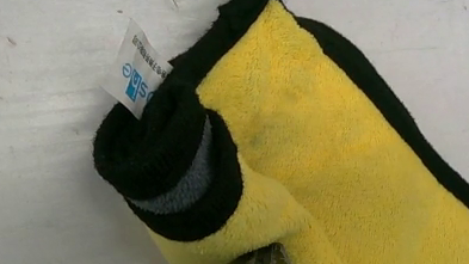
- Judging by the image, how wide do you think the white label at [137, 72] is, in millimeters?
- 13 mm
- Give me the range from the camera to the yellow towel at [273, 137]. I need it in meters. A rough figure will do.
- 0.15 m
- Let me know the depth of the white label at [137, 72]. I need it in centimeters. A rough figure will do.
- 13 cm
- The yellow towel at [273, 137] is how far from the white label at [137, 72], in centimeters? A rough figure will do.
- 5 cm
